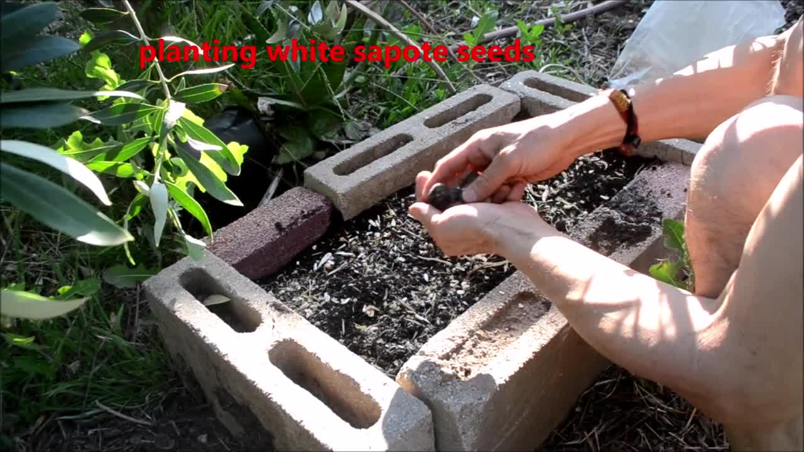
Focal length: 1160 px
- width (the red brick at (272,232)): 0.3 ft
